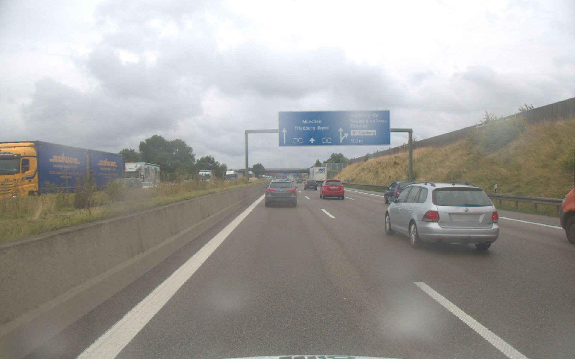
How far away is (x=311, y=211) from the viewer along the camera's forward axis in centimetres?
2244

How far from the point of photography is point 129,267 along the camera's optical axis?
6917mm

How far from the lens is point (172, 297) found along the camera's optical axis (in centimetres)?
626

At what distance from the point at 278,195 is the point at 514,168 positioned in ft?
78.6

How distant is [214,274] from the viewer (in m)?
7.85

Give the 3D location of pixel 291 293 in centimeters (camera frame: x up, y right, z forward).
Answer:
(-150, -1, 652)

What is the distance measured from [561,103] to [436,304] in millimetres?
45011

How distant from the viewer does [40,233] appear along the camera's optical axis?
16.7ft

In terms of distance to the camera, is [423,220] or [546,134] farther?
[546,134]

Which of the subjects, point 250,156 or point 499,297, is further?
point 250,156

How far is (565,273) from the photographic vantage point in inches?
323

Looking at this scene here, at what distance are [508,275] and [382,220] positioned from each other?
1001cm

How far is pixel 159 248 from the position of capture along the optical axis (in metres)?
8.67

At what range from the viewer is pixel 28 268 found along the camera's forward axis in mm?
4382

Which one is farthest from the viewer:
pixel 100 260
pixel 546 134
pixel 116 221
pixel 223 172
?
pixel 546 134

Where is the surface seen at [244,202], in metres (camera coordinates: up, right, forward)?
(-1.37, -2.69, 27.18)

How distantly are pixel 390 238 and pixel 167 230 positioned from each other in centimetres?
586

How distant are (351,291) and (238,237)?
6280 mm

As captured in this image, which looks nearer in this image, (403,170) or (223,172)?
(223,172)

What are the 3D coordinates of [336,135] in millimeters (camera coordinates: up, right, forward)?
(4955, 5583, 61142)

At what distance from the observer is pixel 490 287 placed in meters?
7.11

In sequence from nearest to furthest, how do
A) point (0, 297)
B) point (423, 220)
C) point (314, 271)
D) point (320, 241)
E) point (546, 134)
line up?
point (0, 297)
point (314, 271)
point (423, 220)
point (320, 241)
point (546, 134)

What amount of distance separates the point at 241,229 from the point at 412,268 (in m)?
6.98
